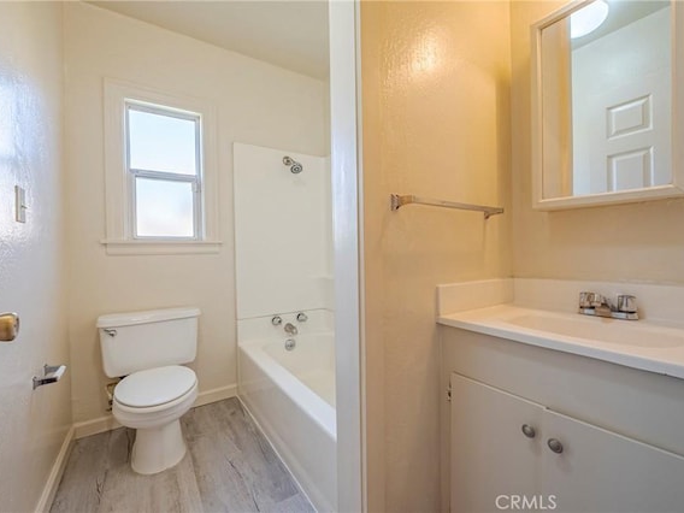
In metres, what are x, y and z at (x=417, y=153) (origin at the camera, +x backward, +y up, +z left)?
(-1.04, 0.35, -0.26)

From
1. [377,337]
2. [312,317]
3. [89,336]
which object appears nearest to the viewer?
[377,337]

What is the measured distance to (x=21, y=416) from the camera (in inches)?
41.5

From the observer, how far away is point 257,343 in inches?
89.4

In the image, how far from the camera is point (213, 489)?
141 centimetres

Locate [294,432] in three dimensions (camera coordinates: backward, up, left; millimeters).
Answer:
(-1457, -829, 222)

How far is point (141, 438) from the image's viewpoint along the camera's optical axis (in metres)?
1.54

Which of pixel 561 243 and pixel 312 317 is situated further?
pixel 312 317

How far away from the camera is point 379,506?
957mm

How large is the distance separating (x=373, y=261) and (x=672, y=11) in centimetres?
118

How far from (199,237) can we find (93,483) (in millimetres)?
1396

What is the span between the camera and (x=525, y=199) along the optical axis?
1.33m

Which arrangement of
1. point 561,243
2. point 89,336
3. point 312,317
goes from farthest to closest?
1. point 312,317
2. point 89,336
3. point 561,243

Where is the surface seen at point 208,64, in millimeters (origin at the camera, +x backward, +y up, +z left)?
(-2199, 1354, 935)

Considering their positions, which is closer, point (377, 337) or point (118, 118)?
point (377, 337)

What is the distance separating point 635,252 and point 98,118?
2.72 meters

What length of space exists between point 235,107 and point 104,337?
1.72 m

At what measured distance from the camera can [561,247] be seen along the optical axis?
1.22 meters

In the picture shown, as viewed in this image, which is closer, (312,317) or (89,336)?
(89,336)

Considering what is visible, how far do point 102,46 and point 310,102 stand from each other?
1.37 m

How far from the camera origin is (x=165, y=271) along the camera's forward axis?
2.05 m

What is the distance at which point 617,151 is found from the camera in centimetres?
107

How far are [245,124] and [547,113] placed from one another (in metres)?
1.94
